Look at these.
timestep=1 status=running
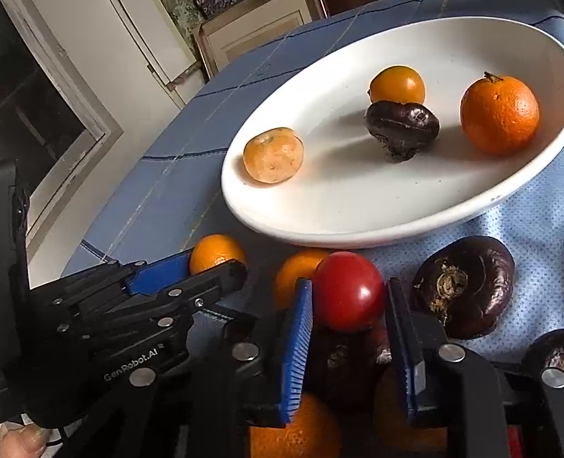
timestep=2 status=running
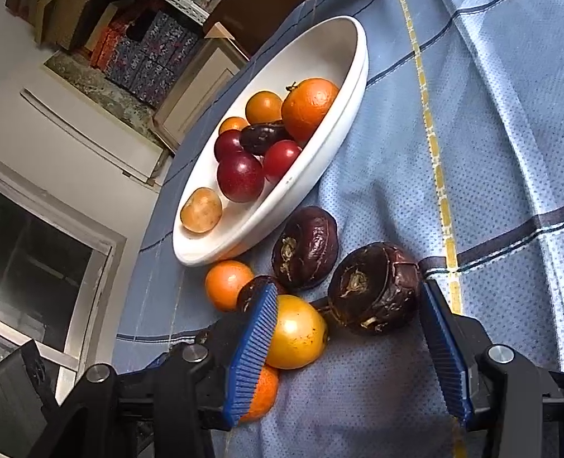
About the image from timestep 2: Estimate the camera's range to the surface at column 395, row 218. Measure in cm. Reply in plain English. I'd estimate 15.6 centimetres.
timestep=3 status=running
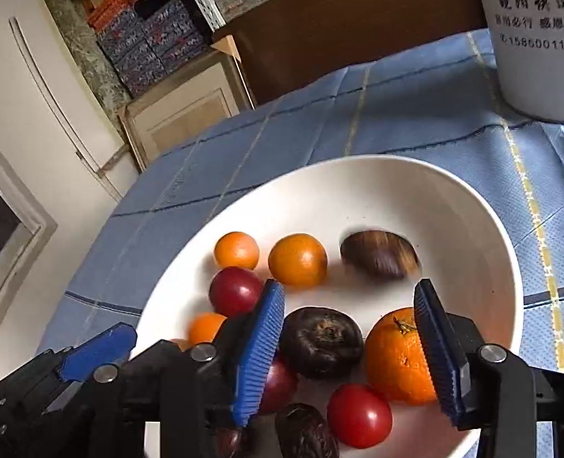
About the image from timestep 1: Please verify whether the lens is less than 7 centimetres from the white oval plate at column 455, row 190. No
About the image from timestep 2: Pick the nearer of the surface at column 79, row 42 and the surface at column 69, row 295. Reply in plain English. The surface at column 79, row 42 is nearer the lens.
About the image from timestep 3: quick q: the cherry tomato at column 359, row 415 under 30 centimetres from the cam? Yes
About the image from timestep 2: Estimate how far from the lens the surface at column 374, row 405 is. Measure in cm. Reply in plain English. The camera is 12.5 centimetres from the surface at column 374, row 405.
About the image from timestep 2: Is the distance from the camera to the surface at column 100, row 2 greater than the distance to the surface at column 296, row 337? Yes
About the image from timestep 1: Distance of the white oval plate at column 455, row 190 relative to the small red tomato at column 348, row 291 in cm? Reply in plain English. The distance is about 8.8 centimetres.
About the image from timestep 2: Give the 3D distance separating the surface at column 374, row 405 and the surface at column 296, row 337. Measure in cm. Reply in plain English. About 4.6 centimetres.
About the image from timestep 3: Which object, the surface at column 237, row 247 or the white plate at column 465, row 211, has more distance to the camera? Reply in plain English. The surface at column 237, row 247, by depth.
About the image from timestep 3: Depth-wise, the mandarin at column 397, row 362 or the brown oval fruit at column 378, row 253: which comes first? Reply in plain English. The mandarin is closest.
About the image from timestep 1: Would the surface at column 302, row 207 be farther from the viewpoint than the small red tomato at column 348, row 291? Yes
